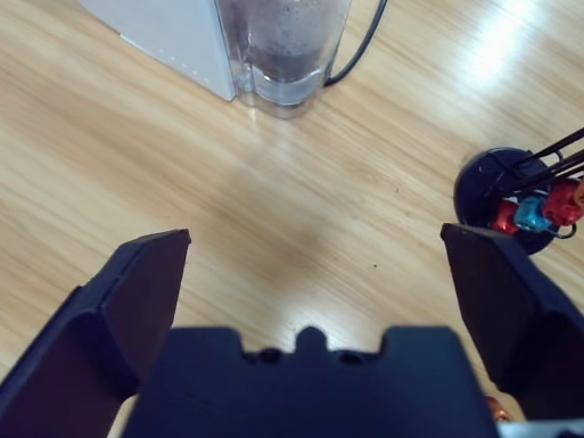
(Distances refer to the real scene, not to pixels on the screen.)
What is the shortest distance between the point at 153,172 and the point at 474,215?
1.010 ft

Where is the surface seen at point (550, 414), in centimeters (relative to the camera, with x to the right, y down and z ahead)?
(5.8, 4.4, 6.8)

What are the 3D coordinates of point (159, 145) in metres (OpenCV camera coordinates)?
(-0.123, -0.069, 0.331)

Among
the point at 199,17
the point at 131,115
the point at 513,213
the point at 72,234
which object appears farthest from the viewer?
the point at 131,115

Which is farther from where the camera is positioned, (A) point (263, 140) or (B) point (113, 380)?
(A) point (263, 140)

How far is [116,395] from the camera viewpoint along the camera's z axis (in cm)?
8.3

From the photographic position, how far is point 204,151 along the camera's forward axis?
331mm

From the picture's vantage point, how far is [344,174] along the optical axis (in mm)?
332

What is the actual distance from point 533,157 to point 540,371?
0.310 metres

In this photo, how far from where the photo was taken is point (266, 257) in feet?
1.027

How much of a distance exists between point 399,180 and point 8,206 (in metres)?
0.359

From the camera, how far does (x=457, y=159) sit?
341mm

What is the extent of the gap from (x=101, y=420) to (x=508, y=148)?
0.388 m

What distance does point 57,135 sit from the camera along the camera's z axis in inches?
12.92

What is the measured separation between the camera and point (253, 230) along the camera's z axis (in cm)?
31.8

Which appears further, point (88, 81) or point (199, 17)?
point (88, 81)

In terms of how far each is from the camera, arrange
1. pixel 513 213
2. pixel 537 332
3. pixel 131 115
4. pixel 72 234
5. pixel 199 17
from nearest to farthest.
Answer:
pixel 537 332 < pixel 199 17 < pixel 513 213 < pixel 72 234 < pixel 131 115

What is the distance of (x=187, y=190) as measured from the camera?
32.3 centimetres

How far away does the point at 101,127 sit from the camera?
1.087ft

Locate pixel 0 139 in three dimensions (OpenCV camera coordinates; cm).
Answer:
(-26.6, -7.2, 32.5)

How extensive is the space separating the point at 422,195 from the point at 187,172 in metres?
0.228

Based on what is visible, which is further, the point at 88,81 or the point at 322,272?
the point at 88,81

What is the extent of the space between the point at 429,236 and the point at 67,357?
12.31 inches
